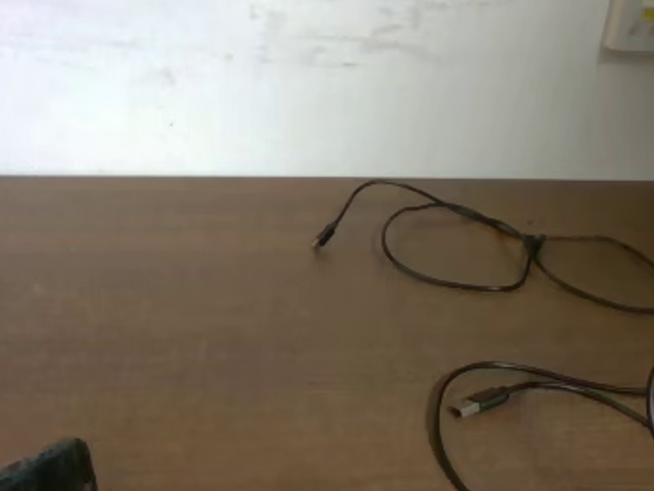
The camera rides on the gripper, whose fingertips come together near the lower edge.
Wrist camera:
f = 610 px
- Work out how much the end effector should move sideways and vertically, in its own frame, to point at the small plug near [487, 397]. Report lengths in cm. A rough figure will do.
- right 5 centimetres; down 15 centimetres
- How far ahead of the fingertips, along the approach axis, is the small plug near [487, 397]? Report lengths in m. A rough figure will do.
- 0.22 metres
